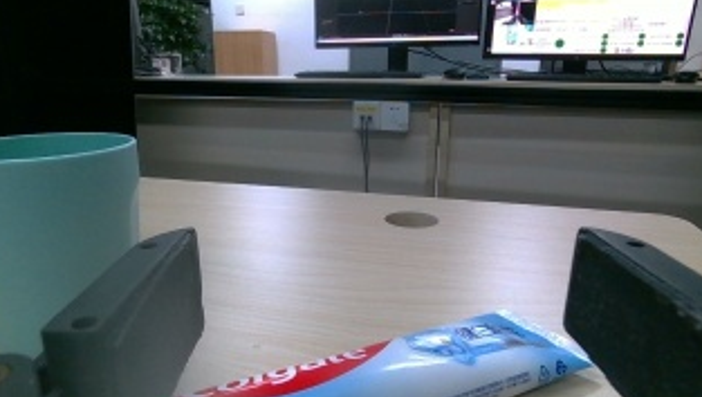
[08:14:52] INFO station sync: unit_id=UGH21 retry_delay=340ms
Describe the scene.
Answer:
A red, white and blue Colgate tube lies on a light wooden table between two dark gripper fingers, with a teal cup-like container on the left. Behind it is another desk with two monitors, and a wall socket with a cable plugged in sits below the desktop. Some green leaves and a wooden cabinet are visible in the background.
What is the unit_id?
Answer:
The unit_id is UGH21.
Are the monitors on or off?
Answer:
They are on.
What's the distance to the spot at pixel (620, 158) from the camera position, in m?
Answer:
1.38
which one closer to camera, the spot at pixel (411, 63) or the spot at pixel (590, 99)?
Answer:
spot at pixel (590, 99)
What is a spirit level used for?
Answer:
A spirit level is used to check whether a surface is perfectly horizontal or vertical.
Could you estimate how far the cup located at (37, 247) is from the camera, in m?
Answer:
0.20
When you look at this picture and think about how far things are from the camera, which would you say is nearer, the spot at pixel (342, 368) or the spot at pixel (339, 86)?
Answer:
spot at pixel (342, 368)
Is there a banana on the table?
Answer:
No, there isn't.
